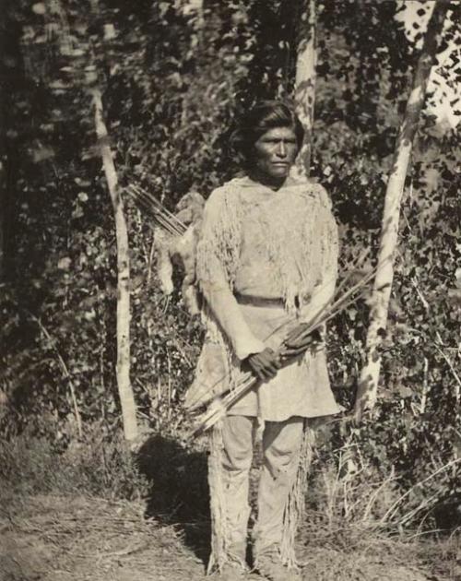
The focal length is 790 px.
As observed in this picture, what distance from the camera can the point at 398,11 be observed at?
4445 mm

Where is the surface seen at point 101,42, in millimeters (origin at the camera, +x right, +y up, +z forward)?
(-740, 1425, 4531)

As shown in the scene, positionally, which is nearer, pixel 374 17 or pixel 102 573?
pixel 102 573

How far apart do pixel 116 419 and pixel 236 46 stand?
2.54m

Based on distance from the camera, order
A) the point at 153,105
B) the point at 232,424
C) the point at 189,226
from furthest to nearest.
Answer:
1. the point at 153,105
2. the point at 189,226
3. the point at 232,424

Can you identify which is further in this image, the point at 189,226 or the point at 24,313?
the point at 24,313

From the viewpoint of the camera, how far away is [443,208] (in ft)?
14.6

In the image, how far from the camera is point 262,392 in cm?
335

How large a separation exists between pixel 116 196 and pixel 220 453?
6.35 feet

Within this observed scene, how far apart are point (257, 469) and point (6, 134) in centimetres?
248

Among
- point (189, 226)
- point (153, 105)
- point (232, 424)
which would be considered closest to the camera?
point (232, 424)

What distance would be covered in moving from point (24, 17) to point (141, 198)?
1.13 meters

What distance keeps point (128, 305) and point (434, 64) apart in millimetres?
2323

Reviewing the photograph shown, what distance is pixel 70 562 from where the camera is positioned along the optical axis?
12.5ft

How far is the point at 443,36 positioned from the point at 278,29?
0.94 m

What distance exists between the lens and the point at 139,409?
5.68m

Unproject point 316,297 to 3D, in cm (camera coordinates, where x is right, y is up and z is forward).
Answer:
(37, -3, 340)

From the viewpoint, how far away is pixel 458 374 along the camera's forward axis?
4332 mm

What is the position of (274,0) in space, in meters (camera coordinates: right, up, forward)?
(0.25, 1.68, 4.56)

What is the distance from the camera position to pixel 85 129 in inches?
189

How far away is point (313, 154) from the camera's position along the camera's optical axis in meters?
4.80

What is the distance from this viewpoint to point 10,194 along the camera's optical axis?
16.0ft

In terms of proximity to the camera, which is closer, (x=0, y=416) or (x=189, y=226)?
(x=189, y=226)
